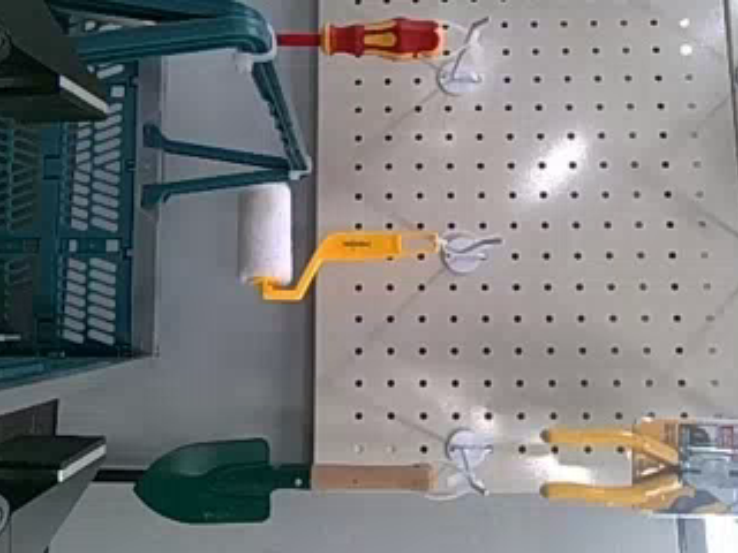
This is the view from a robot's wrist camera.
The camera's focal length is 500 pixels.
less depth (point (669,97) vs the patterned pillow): not found
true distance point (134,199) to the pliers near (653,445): 44 centimeters
